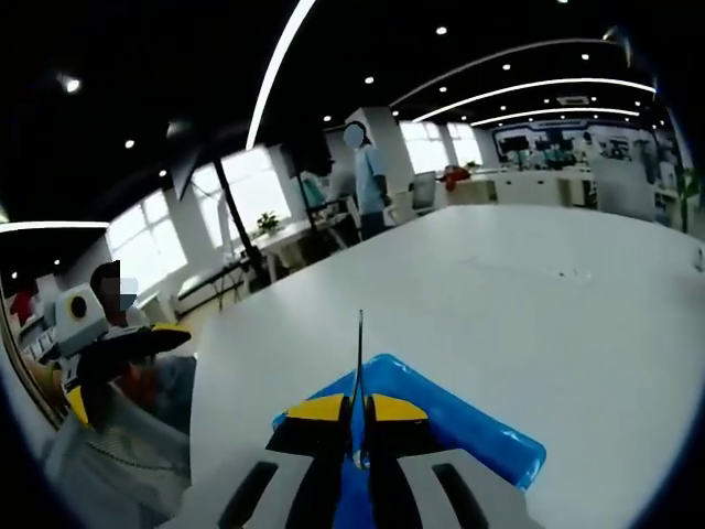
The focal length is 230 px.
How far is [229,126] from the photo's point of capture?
2.624 metres

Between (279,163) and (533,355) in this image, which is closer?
(533,355)

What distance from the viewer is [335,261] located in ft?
2.382

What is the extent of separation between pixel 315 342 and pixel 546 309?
0.349m

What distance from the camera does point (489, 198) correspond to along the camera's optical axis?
7.846ft

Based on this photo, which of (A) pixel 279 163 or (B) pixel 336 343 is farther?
(A) pixel 279 163

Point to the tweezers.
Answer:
(358, 353)

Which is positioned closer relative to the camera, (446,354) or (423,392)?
(423,392)

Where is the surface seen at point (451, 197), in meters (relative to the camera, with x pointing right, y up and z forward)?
(1.219, 1.069, 2.671)

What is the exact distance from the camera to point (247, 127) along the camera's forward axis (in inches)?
115.04

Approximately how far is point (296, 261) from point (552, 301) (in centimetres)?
288.8

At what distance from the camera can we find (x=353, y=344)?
320 millimetres

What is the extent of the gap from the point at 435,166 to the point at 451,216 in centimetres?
499.9

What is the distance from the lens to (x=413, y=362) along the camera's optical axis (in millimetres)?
253

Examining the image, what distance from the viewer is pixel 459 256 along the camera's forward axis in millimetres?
483

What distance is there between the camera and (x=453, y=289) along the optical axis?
37.0 centimetres

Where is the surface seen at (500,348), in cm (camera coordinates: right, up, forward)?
(16.4, -7.7, 21.9)

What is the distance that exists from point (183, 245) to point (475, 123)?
7.687 m
